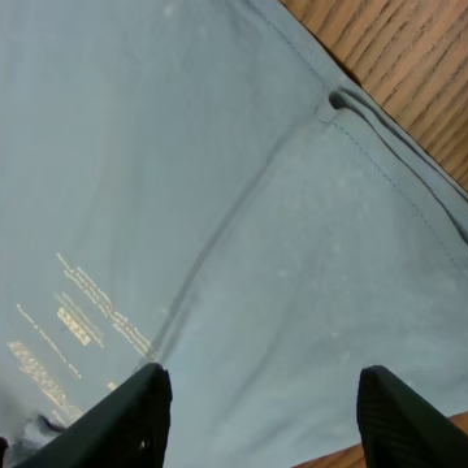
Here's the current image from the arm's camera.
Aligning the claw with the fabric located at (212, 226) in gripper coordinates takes 1.2 inches left and 1.1 inches down.
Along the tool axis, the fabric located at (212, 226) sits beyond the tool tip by 6.0 inches.
